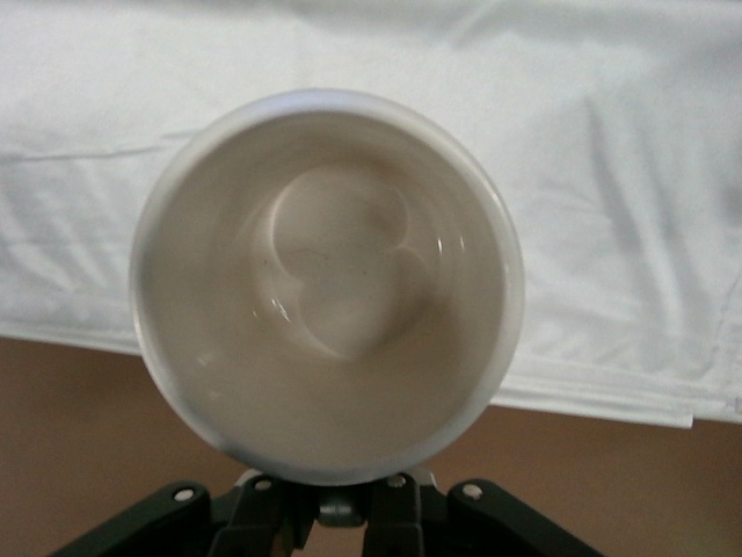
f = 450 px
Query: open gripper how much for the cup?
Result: Somewhere near 10.1 centimetres.
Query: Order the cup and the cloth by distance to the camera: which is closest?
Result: The cup is closer to the camera.
